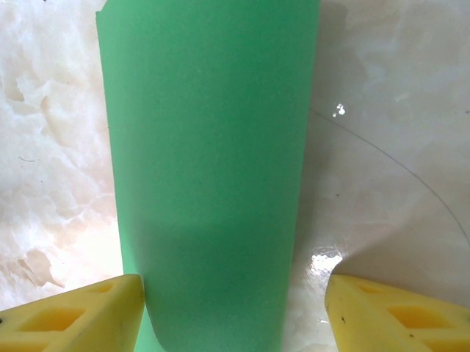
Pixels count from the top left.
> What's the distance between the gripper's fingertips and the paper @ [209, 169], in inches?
1.8 in
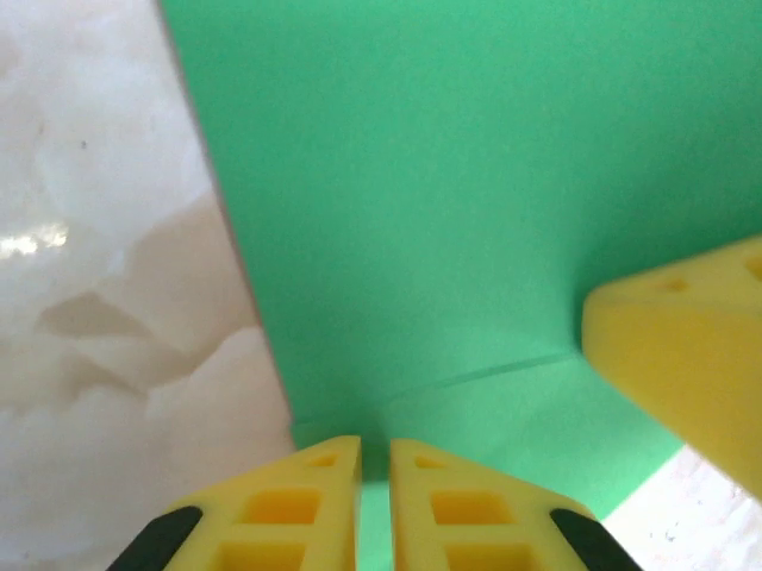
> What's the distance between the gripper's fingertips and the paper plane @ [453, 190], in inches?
2.2 in
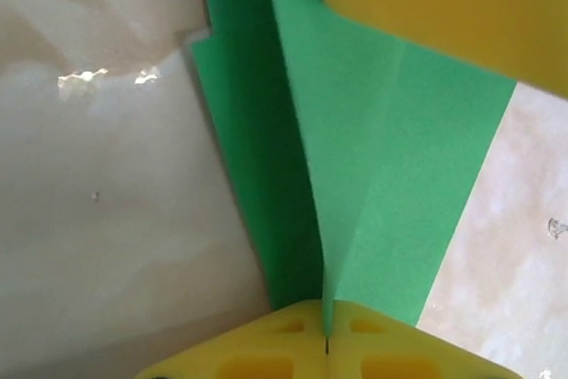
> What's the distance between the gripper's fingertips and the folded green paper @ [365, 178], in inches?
1.1 in
